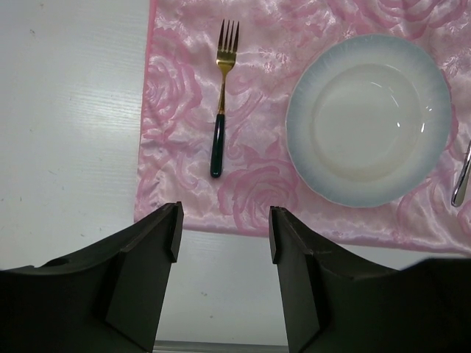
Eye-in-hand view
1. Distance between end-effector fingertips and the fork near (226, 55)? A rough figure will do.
0.26 m
